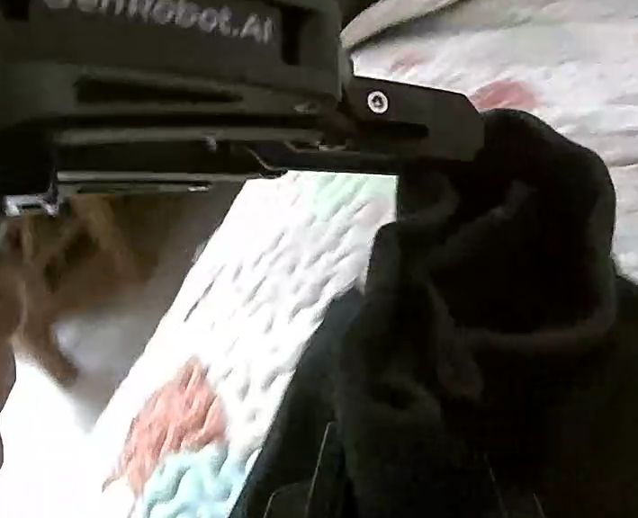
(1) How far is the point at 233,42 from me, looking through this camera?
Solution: 76mm
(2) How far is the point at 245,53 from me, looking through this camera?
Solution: 77mm
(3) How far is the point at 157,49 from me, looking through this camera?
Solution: 70mm
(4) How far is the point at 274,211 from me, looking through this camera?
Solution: 396mm
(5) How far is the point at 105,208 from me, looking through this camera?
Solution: 941mm
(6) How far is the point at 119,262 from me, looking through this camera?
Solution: 991mm
